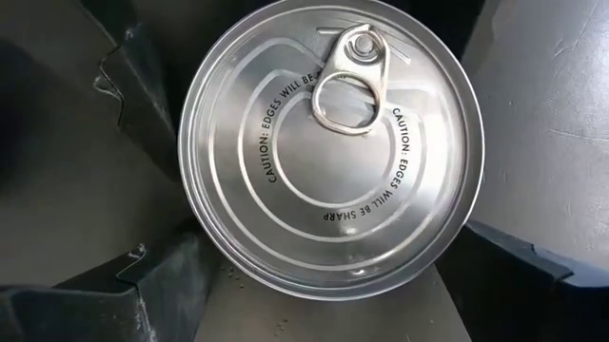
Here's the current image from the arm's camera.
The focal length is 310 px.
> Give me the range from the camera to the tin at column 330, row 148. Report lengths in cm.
Approx. 8.5 centimetres.
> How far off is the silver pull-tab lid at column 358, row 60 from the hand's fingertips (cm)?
Approx. 5.5 centimetres.
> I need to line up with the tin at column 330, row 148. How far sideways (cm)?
Left 0.3 centimetres.
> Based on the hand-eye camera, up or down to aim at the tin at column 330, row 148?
Up.
